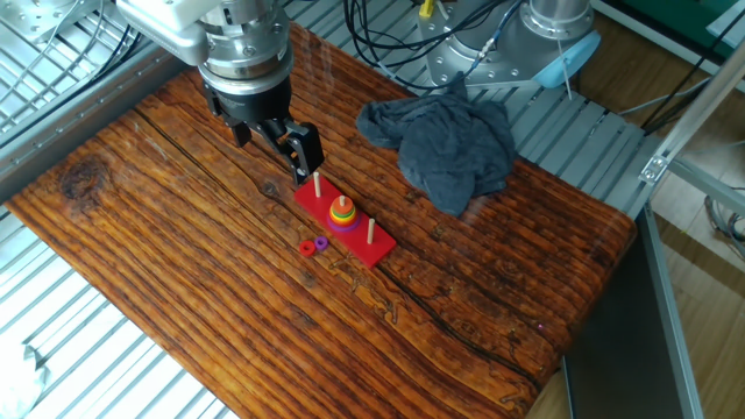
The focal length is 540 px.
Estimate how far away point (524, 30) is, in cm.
85.5
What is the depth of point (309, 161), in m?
0.566
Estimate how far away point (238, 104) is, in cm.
51.1
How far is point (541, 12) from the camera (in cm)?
80.8
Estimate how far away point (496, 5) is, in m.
0.901
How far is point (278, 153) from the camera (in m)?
0.576
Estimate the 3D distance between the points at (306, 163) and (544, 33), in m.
0.480
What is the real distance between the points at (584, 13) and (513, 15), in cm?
12.5
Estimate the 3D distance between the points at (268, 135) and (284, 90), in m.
0.059
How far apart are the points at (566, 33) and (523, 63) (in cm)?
9.6
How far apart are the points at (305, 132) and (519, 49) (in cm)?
50.5
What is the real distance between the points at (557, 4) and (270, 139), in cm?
48.7
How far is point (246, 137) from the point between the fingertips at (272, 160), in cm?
4.4
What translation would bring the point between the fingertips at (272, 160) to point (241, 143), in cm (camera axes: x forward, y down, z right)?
0.6, -2.0, -3.9
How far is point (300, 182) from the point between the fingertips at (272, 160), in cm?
5.3
